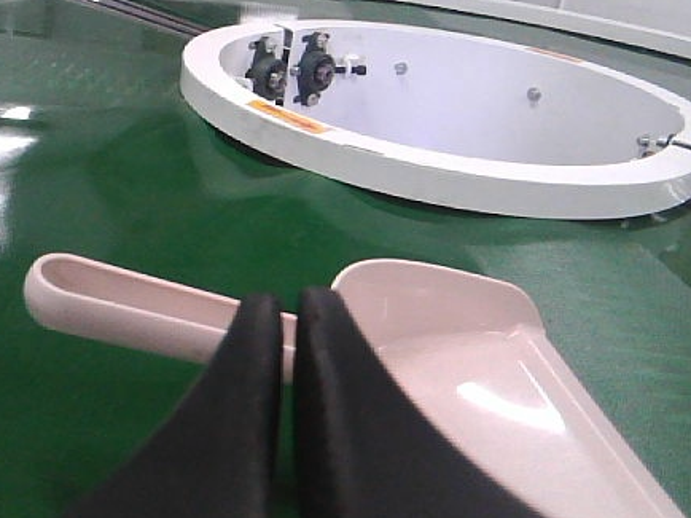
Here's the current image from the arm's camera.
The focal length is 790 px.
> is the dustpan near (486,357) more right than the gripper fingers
yes
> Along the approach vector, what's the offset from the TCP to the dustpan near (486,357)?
26.1 centimeters
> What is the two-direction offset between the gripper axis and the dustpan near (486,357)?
11.4 centimeters right, then 19.8 centimeters down
